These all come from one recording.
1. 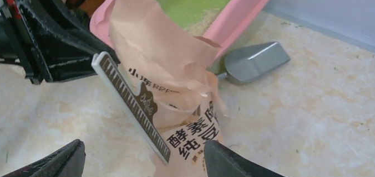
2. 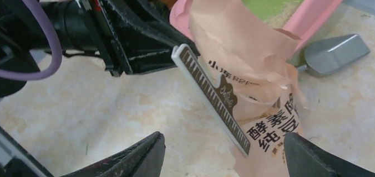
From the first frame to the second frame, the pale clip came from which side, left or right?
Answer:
left
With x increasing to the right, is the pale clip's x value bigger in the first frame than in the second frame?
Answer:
no
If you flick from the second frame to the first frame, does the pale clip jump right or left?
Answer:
left
